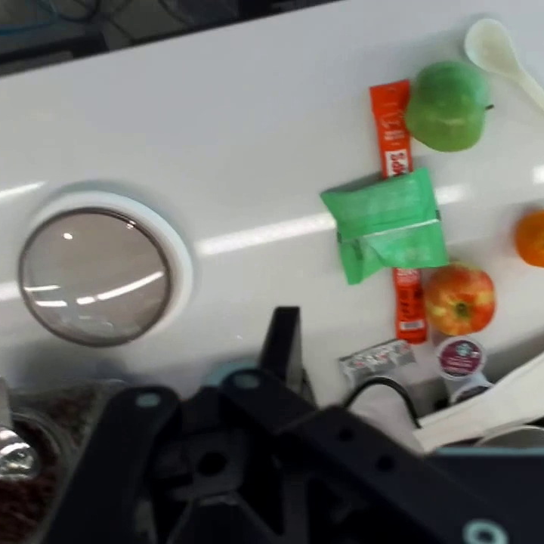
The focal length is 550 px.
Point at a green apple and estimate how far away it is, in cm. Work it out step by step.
Position in the image: (448, 89)
Endpoints: (438, 150), (457, 61)
Size in pixels = √((457 − 438)² + (150 − 61)²) = 91 px
Actual size ≈ 7.2 cm
Distance from the camera = focal length × actual size ÷ size in pixels = 550 × 7.2 ÷ 91 = 43.5 cm
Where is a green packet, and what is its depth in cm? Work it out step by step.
Position in the image: (384, 212)
Endpoints: (337, 239), (439, 215)
Size in pixels = √((439 − 337)² + (239 − 215)²) = 105 px
Actual size ≈ 9.4 cm
Distance from the camera = focal length × actual size ÷ size in pixels = 550 × 9.4 ÷ 105 = 49.2 cm
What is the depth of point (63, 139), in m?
0.479
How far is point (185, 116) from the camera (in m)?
0.477
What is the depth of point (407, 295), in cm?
53.8
